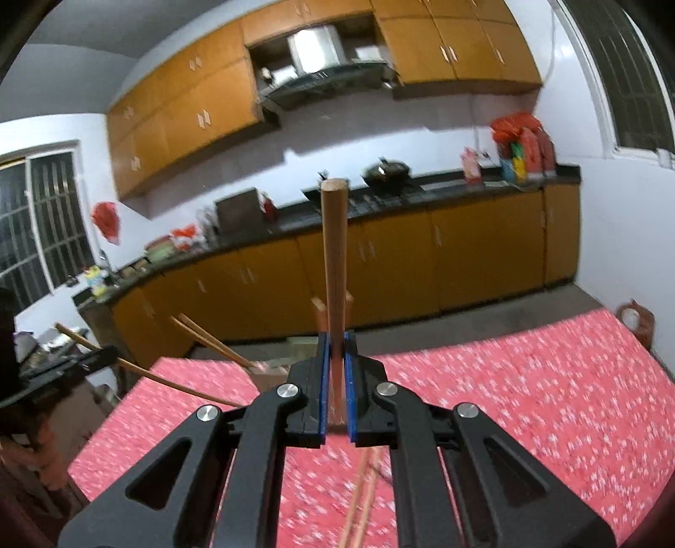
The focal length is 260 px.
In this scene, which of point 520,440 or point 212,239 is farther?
point 212,239

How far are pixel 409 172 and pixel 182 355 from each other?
7.021 feet

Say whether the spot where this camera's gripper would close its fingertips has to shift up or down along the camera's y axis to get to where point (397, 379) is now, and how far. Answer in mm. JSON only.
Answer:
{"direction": "down", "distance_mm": 152}

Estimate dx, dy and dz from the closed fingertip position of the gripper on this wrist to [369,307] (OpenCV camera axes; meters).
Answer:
(0.202, 0.172, 1.468)

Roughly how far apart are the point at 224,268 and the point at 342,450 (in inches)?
59.85

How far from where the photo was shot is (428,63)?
3.790ft

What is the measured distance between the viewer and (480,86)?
4.176 feet

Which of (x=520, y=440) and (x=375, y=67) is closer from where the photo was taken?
(x=520, y=440)

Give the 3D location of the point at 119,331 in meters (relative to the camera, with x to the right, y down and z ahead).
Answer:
(-1.387, 0.372, 1.197)

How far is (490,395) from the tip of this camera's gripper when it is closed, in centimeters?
35.3

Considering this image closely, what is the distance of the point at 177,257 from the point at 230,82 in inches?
53.66

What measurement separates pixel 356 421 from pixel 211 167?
7.757 ft

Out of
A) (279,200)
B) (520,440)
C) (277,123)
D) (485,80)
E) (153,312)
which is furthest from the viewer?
(279,200)

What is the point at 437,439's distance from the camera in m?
0.06

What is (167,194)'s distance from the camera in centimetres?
206.6

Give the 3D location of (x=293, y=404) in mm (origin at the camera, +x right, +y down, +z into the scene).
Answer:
(-13, 40, 72)

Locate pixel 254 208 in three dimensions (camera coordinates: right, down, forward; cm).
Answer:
(-66.1, -52.7, 197.3)

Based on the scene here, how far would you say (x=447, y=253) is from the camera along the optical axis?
1.41 metres

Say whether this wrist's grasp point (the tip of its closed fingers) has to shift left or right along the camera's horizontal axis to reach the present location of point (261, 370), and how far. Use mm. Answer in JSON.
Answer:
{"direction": "left", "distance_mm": 100}

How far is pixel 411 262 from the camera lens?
1.46m

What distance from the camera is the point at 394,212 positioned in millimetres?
1361

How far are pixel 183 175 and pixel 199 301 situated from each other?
1209mm

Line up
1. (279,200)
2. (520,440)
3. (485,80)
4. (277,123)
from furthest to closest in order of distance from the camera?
(279,200) > (277,123) > (485,80) > (520,440)

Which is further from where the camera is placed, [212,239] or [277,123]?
[212,239]

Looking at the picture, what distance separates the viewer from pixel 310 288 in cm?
159.0

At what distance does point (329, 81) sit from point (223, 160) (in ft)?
3.67

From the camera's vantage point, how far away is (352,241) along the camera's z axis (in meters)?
1.45
